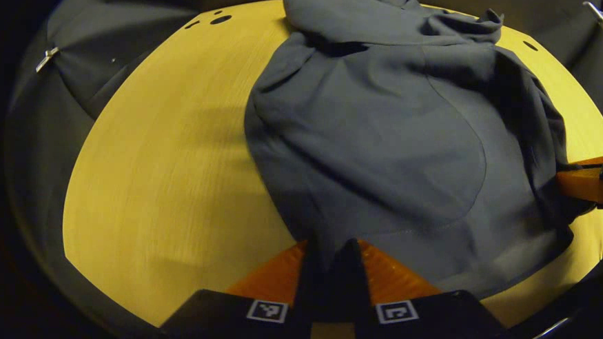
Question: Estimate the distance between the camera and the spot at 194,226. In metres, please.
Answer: 0.160 m.

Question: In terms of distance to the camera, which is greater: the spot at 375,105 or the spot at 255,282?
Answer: The spot at 375,105.

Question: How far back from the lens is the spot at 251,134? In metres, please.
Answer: 0.191 m.

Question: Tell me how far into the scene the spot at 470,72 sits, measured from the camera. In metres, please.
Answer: 0.155 m.

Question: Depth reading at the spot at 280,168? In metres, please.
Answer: 0.171 m.

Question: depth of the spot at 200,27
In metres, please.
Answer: 0.370 m.

